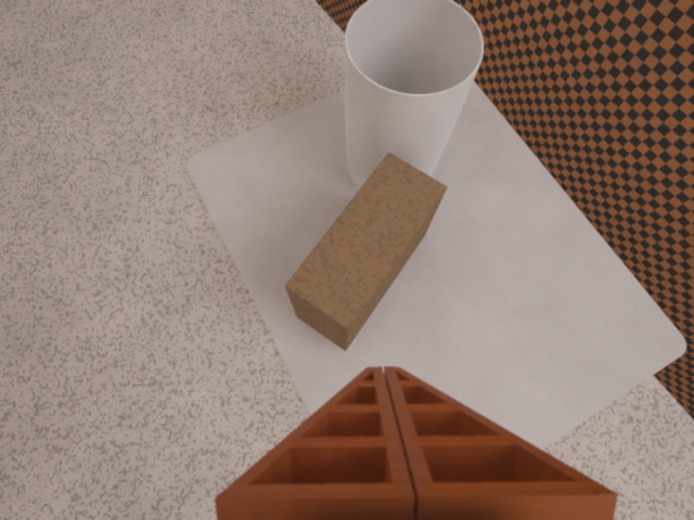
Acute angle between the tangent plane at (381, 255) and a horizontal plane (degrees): 0°
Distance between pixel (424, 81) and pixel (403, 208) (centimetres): 14.7 centimeters
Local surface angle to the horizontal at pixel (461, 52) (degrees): 89°
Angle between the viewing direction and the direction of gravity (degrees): 20°
